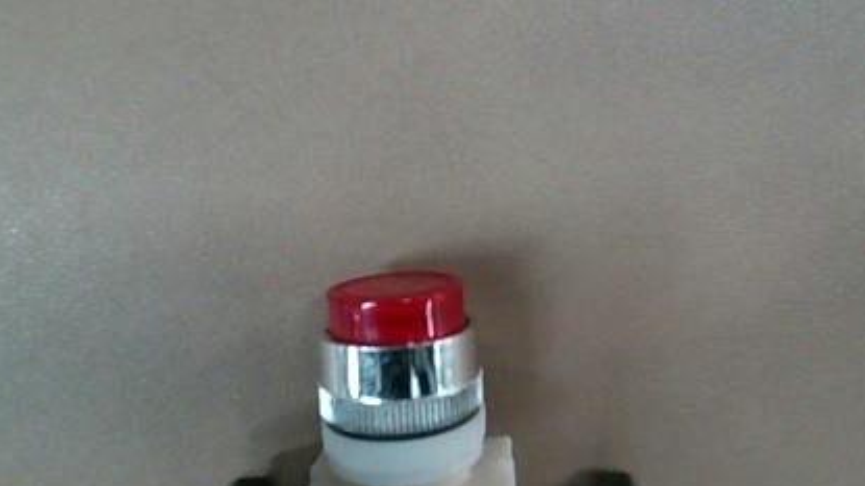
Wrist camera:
Tell me how wide the red-tipped button is. In m, please. Answer in JSON.
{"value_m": 0.022}
Compute the depth of the red-tipped button in camera coordinates. In m, please. Answer in JSON.
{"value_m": 0.128}
